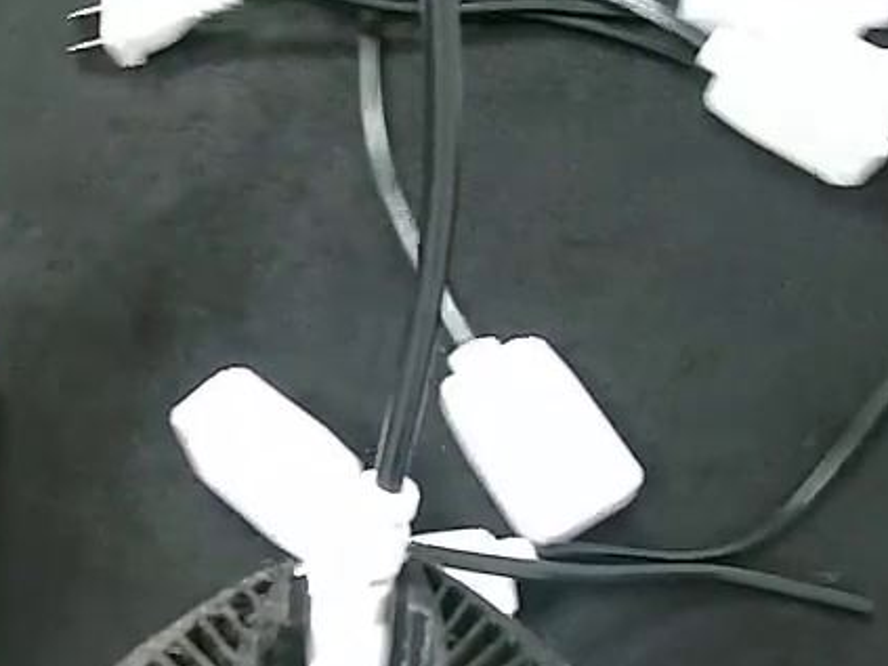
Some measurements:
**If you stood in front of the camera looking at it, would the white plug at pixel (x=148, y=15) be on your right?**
yes

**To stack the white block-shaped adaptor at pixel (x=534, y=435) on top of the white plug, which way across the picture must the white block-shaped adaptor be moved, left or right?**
left

